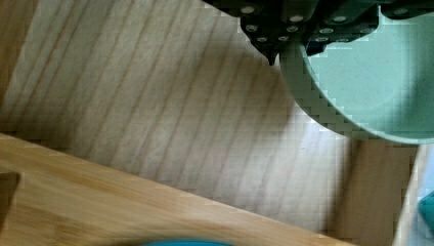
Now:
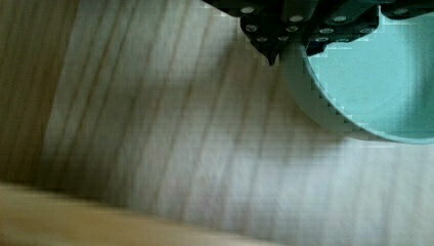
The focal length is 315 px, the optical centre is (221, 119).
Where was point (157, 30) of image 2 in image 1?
[103, 22]
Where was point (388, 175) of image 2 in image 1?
[269, 154]
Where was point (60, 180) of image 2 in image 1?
[15, 131]
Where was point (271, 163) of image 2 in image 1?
[183, 136]
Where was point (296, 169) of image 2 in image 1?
[201, 142]
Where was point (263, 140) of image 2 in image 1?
[179, 118]
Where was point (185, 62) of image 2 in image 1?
[124, 50]
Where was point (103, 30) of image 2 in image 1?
[60, 17]
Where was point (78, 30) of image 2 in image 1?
[39, 15]
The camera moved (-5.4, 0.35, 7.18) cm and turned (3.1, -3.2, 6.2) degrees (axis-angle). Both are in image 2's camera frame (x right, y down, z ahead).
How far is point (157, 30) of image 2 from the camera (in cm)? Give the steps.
In image 1: (103, 22)
Lens distortion: small
Corrected for the turn = (103, 22) rotated by (-3.1, 3.2, -6.2) degrees = (116, 54)
Disparity in x = 116 − 157 = -41 px
Pixels from centre = 116 − 221 = -105 px
Depth = (focal length × move right − pixels from centre × move ahead) ÷ disparity = (315 × (-5.4) − (-105) × 7.18) ÷ (-41) = (-1701 − (-753.9)) ÷ (-41) = -947.1 ÷ (-41) = 23.1 cm
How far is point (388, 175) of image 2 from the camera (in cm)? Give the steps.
In image 1: (269, 154)
Lens distortion: small
Corrected for the turn = (269, 154) rotated by (-3.1, 3.2, -6.2) degrees = (292, 165)
Disparity in x = 292 − 388 = -96 px
Pixels from centre = 292 − 221 = 71 px
Depth = (focal length × move right − pixels from centre × move ahead) ÷ disparity = (315 × (-5.4) − 71 × 7.18) ÷ (-96) = (-1701 − 509.78) ÷ (-96) = -2210.78 ÷ (-96) = 23.0 cm
